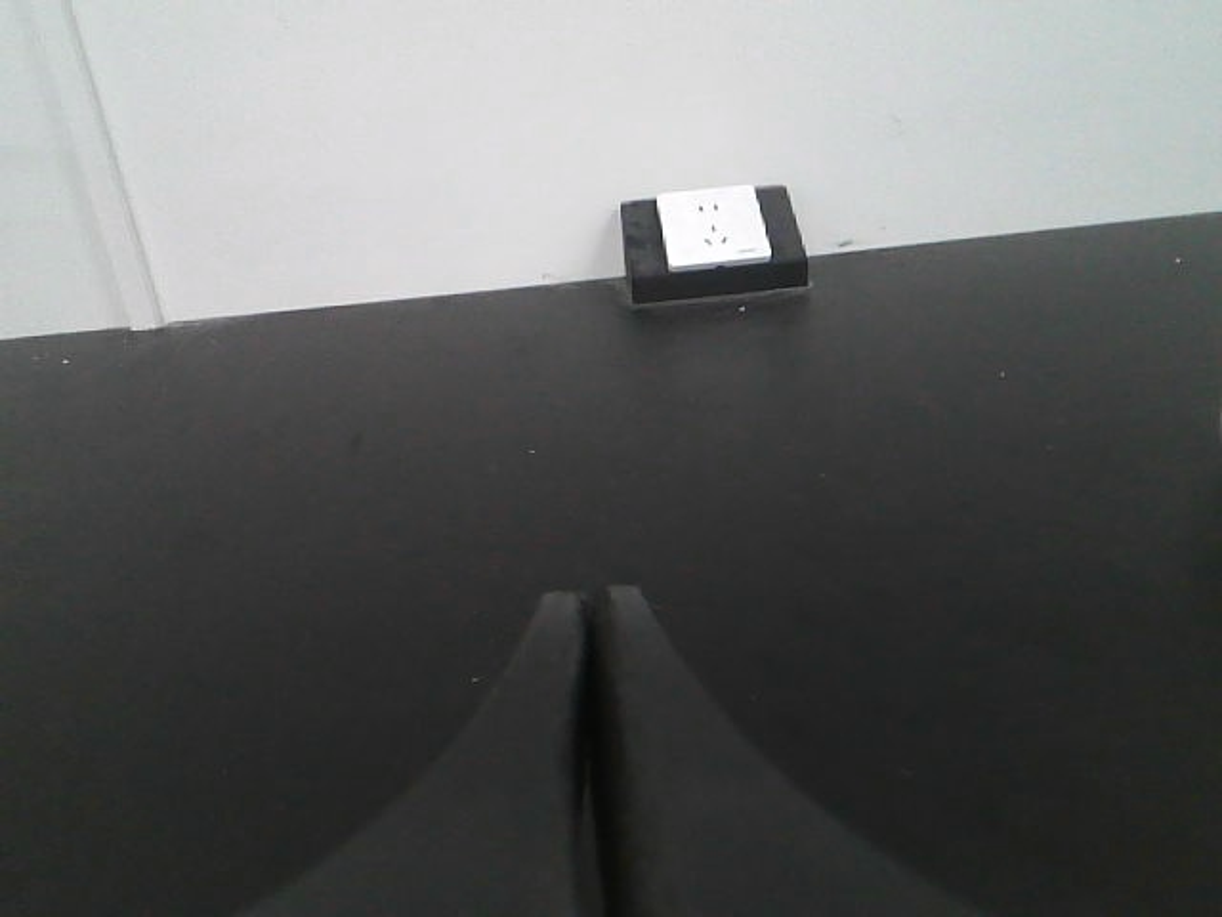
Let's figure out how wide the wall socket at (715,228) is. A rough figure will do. I'd say 3 inches.
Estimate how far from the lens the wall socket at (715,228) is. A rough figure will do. Roughly 32 inches from the viewpoint.
